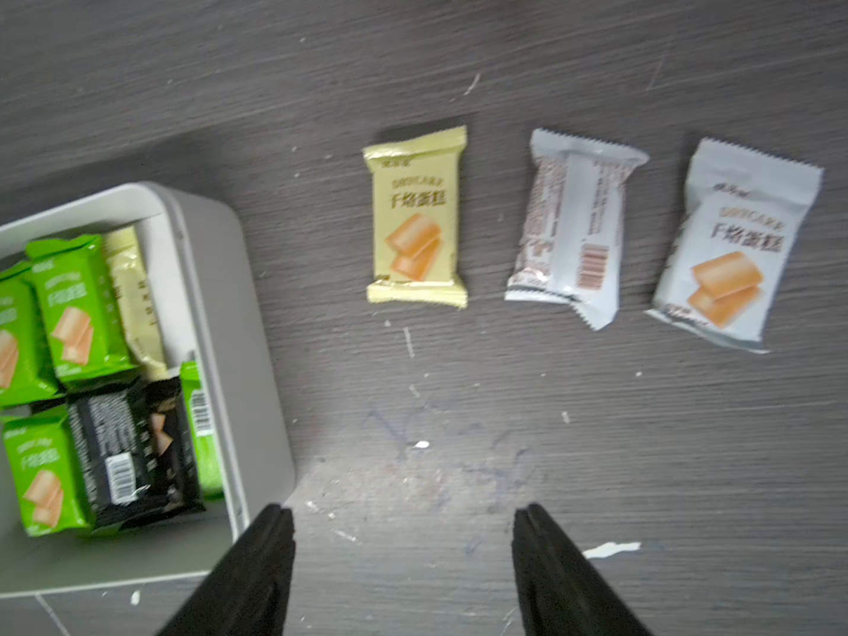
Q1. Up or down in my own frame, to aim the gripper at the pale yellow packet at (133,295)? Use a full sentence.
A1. To aim directly at the pale yellow packet at (133,295), the end effector must shift, in its own frame, down.

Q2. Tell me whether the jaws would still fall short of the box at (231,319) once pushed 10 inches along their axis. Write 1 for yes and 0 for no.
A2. 0

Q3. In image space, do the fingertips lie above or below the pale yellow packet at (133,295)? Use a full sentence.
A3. In the photo, the fingertips are below the pale yellow packet at (133,295).

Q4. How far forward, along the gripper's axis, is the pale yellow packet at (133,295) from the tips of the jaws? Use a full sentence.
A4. Along where the gripper points, the separation between its tips and the pale yellow packet at (133,295) is 6.0 inches.

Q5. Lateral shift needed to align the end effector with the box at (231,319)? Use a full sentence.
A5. The side-to-side move that centers the gripper on the box at (231,319) is 4.0 inches left.

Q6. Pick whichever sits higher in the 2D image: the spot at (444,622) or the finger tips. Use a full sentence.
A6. In the 2D image, the finger tips appear higher than the spot at (444,622).

